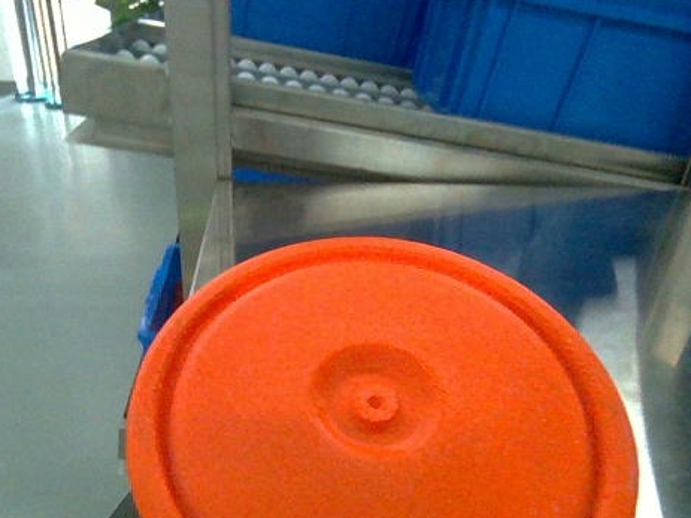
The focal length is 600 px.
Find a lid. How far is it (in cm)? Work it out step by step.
Location: (382, 456)
Opposite edges: (129, 454), (635, 454)
Size in pixels = 635 - 129 = 506 px
Physical size ≈ 5.4 cm
Depth = focal length * physical size / size in pixels = 600 * 5.4 / 506 = 6.4 cm
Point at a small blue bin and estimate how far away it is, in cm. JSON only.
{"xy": [379, 30], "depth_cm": 114.9}
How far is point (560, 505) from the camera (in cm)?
6.1
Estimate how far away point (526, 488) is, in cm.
6.2
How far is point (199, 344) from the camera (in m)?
0.067
